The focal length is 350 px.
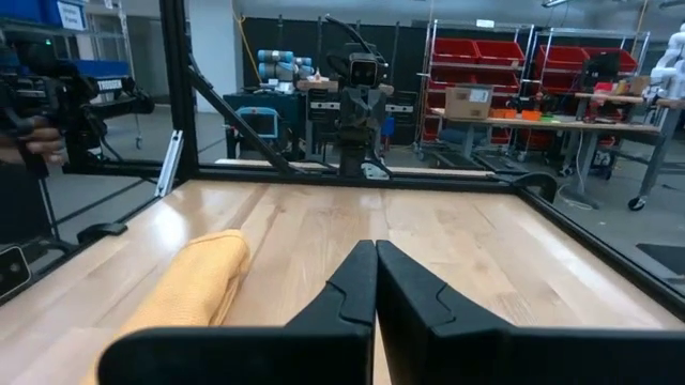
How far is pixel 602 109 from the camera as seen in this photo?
11.023 ft

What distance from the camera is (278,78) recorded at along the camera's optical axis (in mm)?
2522

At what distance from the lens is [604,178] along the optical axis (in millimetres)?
3821

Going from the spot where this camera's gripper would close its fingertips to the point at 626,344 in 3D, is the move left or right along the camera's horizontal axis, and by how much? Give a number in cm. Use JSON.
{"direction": "right", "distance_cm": 1.8}

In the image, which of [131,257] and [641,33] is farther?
[641,33]

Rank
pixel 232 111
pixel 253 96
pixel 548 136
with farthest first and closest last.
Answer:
pixel 548 136, pixel 253 96, pixel 232 111

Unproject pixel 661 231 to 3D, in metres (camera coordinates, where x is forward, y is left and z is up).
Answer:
(2.596, -2.412, -0.279)

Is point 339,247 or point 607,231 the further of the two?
point 607,231

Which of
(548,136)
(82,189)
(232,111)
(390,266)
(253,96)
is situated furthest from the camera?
(548,136)

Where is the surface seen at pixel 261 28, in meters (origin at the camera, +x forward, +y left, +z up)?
(3.843, 0.916, 1.858)

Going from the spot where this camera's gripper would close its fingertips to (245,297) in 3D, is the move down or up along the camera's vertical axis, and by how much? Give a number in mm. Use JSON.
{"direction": "down", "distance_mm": 95}

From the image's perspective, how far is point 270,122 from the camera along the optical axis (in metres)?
2.346

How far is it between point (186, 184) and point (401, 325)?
2.458 feet

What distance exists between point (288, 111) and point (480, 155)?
1.908m

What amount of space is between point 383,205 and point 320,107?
0.217m

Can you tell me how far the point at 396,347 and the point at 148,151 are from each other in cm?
374.7

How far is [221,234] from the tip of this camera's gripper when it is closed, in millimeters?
335

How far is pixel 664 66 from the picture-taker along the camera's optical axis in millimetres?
2845

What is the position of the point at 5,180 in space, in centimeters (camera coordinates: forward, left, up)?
(192.6, 189.8, 8.2)

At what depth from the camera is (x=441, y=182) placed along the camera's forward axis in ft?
2.526

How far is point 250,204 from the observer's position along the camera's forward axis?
638mm

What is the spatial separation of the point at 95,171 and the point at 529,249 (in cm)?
87.9

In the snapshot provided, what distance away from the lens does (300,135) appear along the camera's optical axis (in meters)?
2.507

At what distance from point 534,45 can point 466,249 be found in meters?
4.084

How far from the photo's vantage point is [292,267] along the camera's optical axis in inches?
17.37

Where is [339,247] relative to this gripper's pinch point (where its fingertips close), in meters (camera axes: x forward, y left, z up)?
(0.390, 0.016, -0.058)

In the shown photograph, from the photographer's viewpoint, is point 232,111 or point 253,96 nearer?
point 232,111
